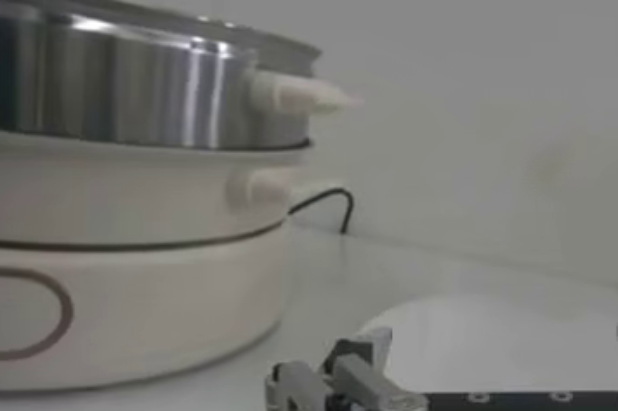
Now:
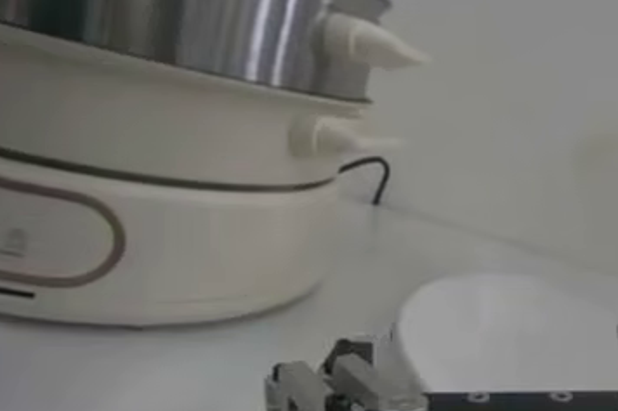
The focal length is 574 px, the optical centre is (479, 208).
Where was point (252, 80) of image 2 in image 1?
[188, 145]
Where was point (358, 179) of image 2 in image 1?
[324, 211]
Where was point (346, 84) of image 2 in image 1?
[283, 133]
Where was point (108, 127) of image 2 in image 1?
[48, 205]
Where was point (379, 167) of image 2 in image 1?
[341, 198]
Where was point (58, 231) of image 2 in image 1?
[8, 306]
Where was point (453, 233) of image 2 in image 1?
[418, 256]
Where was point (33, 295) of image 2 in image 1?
out of view
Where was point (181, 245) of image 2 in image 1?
[130, 306]
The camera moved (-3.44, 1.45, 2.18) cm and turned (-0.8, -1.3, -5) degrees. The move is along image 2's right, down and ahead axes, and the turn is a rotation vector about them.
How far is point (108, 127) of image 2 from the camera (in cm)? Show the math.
Match in image 1: (48, 205)
Lens distortion: too large to triangulate
Depth by eye ≈ 27.4 cm
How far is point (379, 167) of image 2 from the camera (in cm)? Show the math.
Match in image 1: (341, 198)
Lens distortion: small
Without the rotation = (341, 198) rotated by (0.8, 1.3, 5) degrees = (356, 179)
Shift in x = 356 − 379 = -23 px
Pixels from centre = 356 − 479 = -123 px
Depth = (focal length × move right − pixels from centre × move ahead) / shift = (574 × (-3.44) − (-123) × 2.18) / (-23) = (-1974.56 − (-268.14)) / (-23) = -1706.42 / (-23) = 74.2 cm
